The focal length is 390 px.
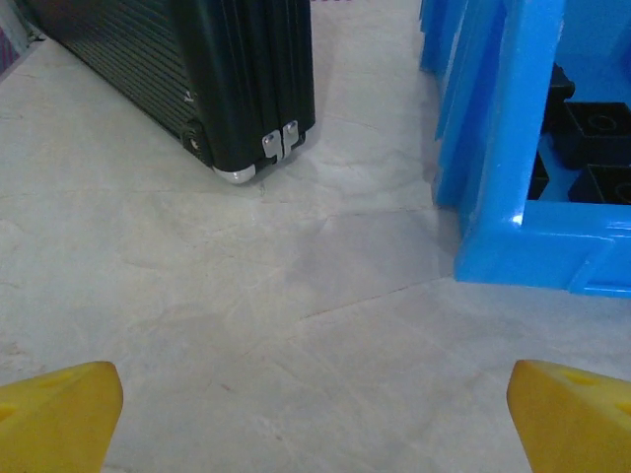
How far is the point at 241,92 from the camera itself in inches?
6.52

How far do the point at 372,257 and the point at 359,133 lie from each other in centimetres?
9.6

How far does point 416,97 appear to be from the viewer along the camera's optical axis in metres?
0.265

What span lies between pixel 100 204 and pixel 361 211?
144 mm

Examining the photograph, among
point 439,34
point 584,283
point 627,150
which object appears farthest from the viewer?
point 439,34

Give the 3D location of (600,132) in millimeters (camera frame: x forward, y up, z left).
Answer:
(195, 54, -148)

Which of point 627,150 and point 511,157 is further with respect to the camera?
point 627,150

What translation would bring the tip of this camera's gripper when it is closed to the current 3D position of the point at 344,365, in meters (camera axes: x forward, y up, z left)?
(0.059, -0.015, -0.013)

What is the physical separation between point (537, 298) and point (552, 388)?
0.103 m

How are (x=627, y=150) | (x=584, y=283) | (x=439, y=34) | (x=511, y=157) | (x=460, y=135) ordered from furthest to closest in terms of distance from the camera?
(x=439, y=34)
(x=627, y=150)
(x=460, y=135)
(x=584, y=283)
(x=511, y=157)

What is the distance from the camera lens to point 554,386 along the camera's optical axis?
0.076 meters

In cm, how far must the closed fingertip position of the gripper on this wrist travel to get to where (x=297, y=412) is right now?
5.7

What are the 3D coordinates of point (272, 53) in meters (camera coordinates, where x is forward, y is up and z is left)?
(0.165, 0.079, 0.016)

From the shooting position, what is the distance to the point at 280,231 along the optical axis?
0.196m

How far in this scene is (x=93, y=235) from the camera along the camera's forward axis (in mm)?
200

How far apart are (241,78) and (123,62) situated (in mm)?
83

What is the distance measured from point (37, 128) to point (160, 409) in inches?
8.77

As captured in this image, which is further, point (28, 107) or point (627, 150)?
point (28, 107)

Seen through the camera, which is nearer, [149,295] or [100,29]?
[149,295]

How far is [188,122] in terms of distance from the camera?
181mm

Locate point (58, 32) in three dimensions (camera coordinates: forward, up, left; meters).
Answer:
(0.267, 0.144, 0.175)

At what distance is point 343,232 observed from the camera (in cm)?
19.4

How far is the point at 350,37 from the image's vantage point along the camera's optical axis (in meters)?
0.324

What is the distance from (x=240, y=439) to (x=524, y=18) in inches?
6.25

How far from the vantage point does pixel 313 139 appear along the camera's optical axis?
24.1cm

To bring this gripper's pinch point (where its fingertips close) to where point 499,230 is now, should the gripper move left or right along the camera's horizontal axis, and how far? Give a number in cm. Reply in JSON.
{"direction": "right", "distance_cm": 5.9}

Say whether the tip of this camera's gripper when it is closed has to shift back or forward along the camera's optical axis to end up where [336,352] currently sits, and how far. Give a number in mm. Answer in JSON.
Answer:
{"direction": "forward", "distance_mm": 63}
